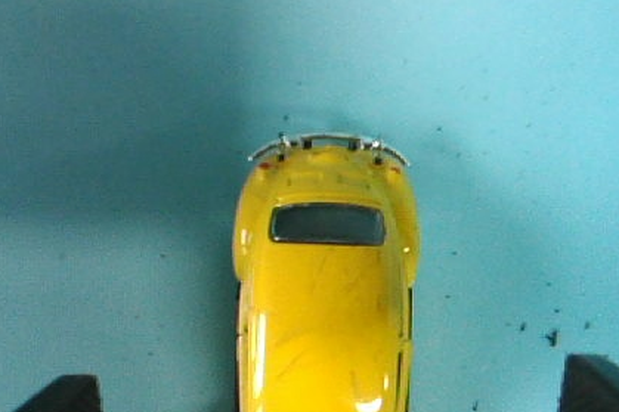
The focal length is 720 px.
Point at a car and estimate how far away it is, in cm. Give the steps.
Position in the image: (327, 234)
Edge pixels: (237, 351), (411, 355)
Size in pixels = √((411 − 237)² + (355 − 351)²) = 174 px
Physical size ≈ 3.9 cm
Depth = focal length × physical size / size in pixels = 720 × 3.9 / 174 = 16.1 cm
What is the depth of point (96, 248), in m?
0.196
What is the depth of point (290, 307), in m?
0.158
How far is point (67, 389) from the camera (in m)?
0.099
